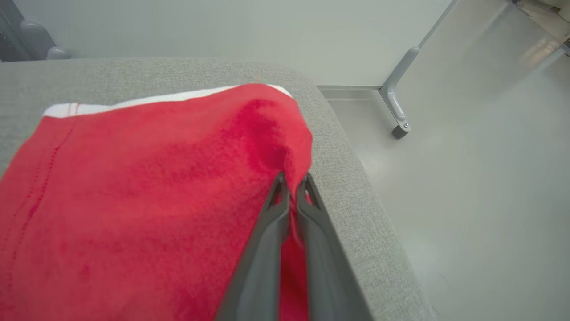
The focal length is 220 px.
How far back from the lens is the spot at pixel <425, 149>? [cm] 69.6 cm.
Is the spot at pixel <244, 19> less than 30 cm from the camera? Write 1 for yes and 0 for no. 0
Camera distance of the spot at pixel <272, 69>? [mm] 287 mm.
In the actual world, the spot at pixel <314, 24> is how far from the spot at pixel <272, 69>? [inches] 10.1 in.
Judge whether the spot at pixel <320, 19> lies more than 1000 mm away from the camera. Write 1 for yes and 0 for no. 0
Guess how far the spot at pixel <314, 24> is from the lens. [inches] 18.2 in.
